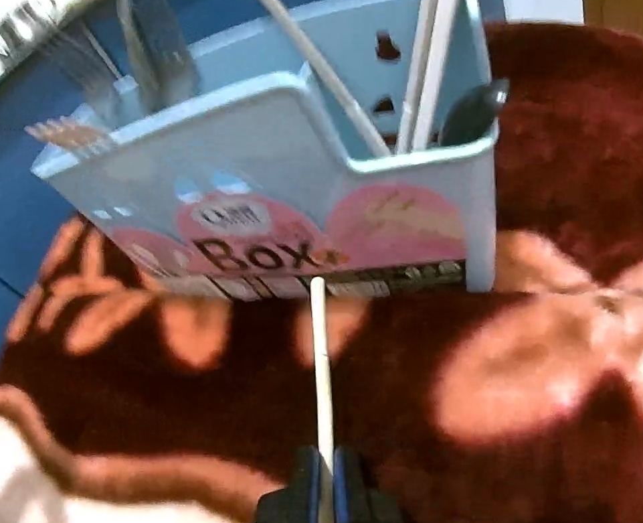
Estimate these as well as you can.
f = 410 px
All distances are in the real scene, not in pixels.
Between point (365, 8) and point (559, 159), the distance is 13.0 cm.
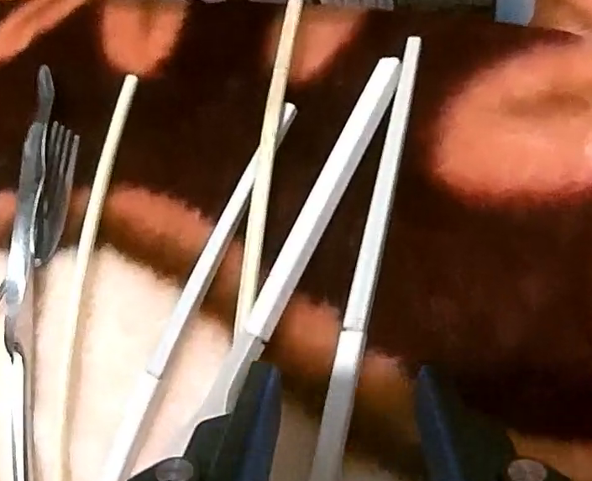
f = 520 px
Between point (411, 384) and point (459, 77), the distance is 8.8 cm.
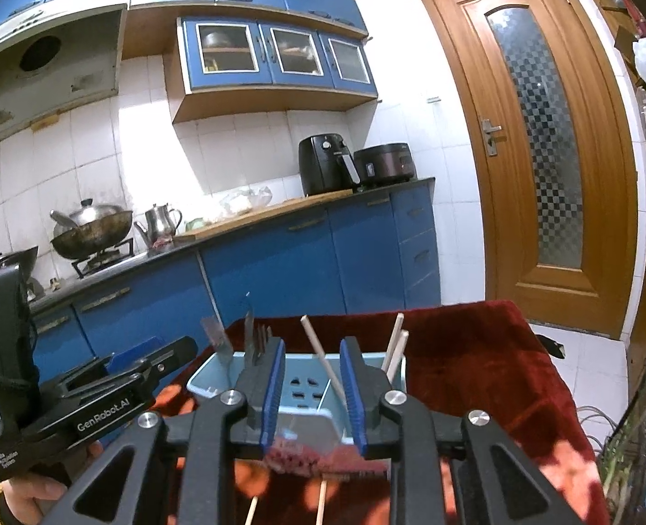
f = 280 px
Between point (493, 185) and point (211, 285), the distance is 130.0 cm.
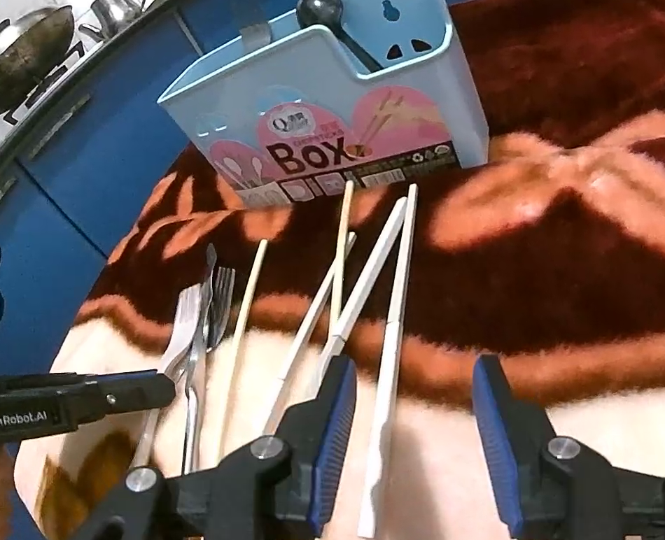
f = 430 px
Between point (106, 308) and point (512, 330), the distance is 33.9 cm.
